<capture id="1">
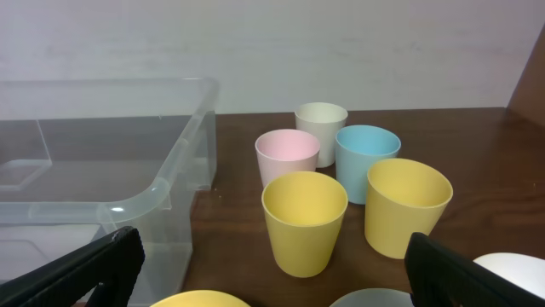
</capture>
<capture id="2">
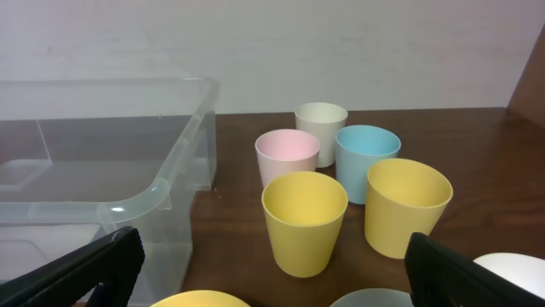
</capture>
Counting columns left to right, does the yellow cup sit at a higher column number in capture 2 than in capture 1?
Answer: Yes.
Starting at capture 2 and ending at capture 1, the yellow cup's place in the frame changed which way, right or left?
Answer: Left.
